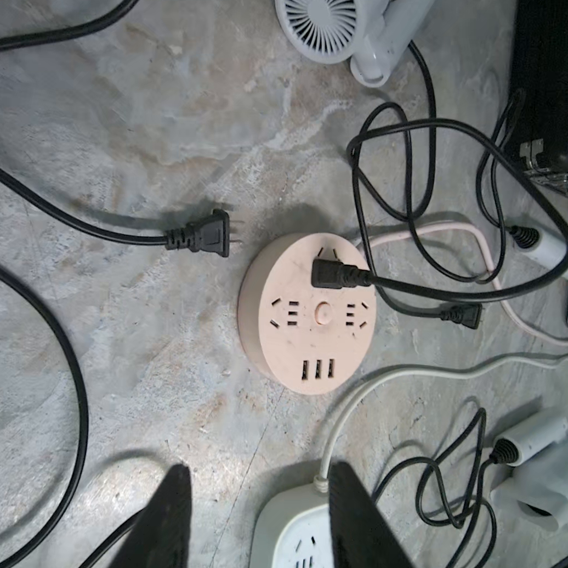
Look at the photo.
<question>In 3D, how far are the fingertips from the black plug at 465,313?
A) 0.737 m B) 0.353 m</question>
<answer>B)</answer>
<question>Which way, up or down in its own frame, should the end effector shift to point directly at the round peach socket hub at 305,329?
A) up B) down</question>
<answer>B)</answer>
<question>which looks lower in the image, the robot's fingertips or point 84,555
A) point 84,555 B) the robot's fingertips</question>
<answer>A)</answer>
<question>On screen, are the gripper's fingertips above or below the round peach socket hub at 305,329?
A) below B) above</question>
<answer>A)</answer>
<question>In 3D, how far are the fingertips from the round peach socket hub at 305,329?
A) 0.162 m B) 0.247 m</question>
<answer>A)</answer>
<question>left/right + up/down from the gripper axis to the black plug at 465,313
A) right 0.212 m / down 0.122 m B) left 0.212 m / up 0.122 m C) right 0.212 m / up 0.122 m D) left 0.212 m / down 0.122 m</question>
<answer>A)</answer>
